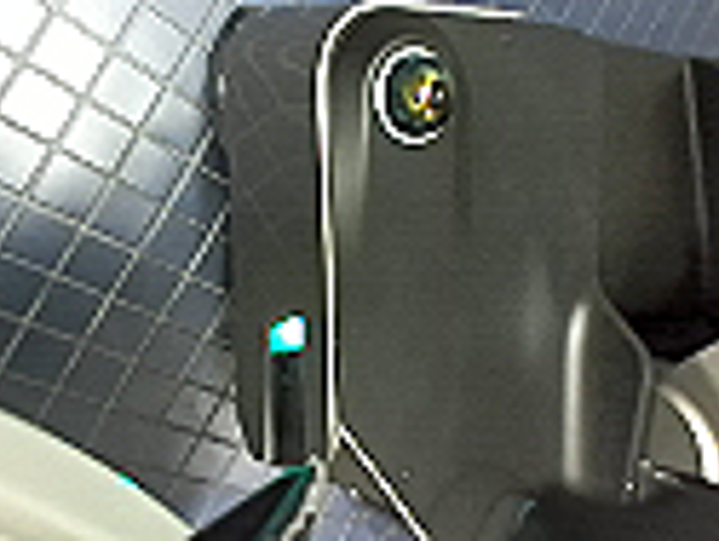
(1) I'd like to know how much farther the spot at pixel <227, 399> is than the dark robot plate at <509, 290> from where the camera is. (in m) Number only.
Solution: 0.250
(2) distance from camera to the spot at pixel <693, 342> (m)? Number only.
Solution: 0.440
(3) How far from the camera would you say the spot at pixel <60, 313> is (m)? Number only.
Solution: 0.510
(4) As seen in the photo, which lies farther from the camera: the spot at pixel <100, 215> or the spot at pixel <261, 60>?
Solution: spot at pixel <100, 215>
(5) What's the depth to the spot at pixel <514, 210> (m)? Number only.
Solution: 0.353
(6) If I drew a straight line from the dark robot plate at <509, 290> to the spot at pixel <100, 215>, how long would it be (m)? Number only.
Solution: 0.393
(7) Let me know the depth of the spot at pixel <704, 394>. (in m) Number only.
Solution: 0.343
